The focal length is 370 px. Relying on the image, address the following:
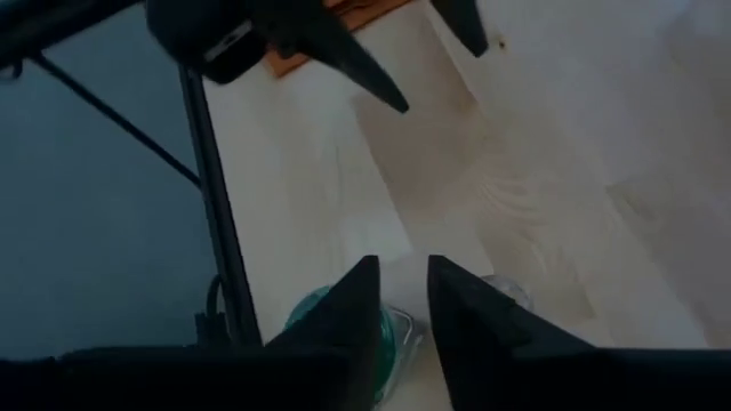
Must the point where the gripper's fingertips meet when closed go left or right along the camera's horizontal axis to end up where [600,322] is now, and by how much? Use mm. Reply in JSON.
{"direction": "right", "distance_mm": 123}

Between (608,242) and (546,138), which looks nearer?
(608,242)

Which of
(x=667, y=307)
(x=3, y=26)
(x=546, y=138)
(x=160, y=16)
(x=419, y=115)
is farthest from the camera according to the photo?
(x=3, y=26)

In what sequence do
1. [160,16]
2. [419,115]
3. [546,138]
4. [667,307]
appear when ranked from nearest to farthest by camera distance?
[160,16] → [667,307] → [546,138] → [419,115]

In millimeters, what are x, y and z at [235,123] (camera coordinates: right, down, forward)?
(-113, -71, 314)

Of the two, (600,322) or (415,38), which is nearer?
(600,322)

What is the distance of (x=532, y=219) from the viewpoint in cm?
23.7

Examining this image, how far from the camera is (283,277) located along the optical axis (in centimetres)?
26.2

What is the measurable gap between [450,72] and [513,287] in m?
0.164

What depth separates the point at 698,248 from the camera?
21.1 cm

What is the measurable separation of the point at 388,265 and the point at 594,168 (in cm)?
14.7

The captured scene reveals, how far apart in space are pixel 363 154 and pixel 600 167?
6.25 inches

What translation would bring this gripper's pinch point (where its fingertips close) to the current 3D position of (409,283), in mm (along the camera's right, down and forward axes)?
(16, 31, 133)

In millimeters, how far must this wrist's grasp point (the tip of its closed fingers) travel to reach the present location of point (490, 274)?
142

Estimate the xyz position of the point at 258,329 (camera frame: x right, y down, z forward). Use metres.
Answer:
(-0.076, 0.084, 0.256)

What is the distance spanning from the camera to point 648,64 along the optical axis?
0.250m

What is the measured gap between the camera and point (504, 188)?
0.246 meters

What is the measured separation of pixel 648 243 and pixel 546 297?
0.068m

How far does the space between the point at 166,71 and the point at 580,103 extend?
1.192 ft

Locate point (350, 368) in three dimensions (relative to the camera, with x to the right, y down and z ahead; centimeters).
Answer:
(-0.3, 2.6, 6.0)

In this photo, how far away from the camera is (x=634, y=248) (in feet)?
0.717

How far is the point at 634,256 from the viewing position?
21.7 centimetres

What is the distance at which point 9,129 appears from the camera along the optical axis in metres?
0.444

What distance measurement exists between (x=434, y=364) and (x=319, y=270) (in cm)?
9.7

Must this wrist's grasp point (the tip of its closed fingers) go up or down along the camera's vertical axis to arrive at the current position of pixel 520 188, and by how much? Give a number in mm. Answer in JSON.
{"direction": "up", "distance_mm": 31}

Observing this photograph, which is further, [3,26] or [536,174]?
[3,26]

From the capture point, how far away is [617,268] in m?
0.217
